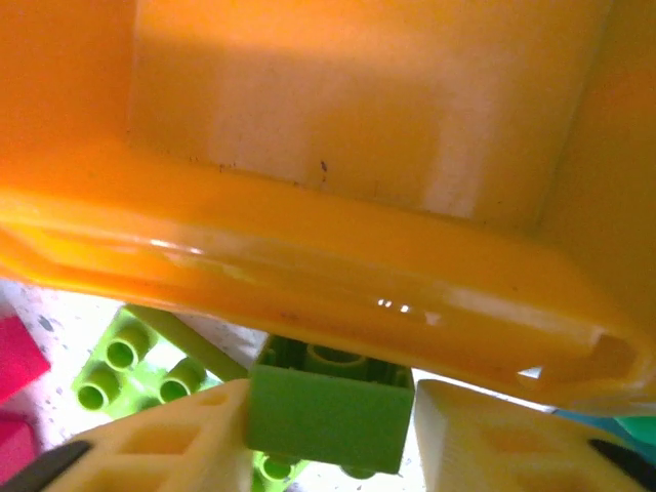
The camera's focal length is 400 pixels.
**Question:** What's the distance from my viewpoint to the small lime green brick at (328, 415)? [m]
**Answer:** Approximately 0.075 m.

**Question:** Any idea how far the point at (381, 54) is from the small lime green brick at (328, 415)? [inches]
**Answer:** Approximately 3.0 in.

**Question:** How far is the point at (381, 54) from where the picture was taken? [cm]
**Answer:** Approximately 8.7 cm.

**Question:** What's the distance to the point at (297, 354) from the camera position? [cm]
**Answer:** Approximately 8.4 cm.

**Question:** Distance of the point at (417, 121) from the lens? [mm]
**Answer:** Approximately 90 mm.

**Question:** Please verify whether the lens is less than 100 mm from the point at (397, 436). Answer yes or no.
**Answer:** Yes.

